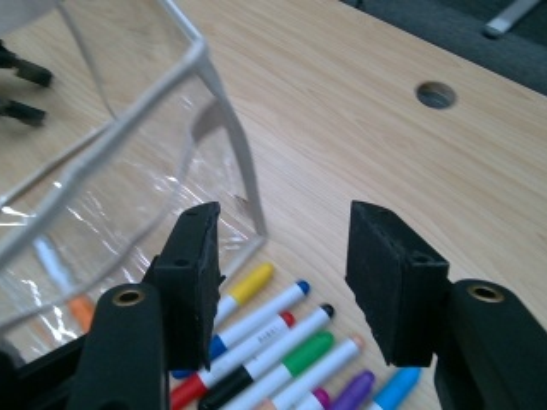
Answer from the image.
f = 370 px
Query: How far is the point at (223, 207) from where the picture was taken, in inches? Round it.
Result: 15 inches.
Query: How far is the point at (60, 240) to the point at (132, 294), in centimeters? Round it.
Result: 35 centimeters.
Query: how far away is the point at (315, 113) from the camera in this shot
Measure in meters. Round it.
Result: 0.45 meters.
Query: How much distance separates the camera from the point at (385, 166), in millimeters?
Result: 413 millimeters.
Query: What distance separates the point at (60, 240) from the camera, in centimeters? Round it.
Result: 36 centimeters.
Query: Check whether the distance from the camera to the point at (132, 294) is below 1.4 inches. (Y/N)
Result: N.
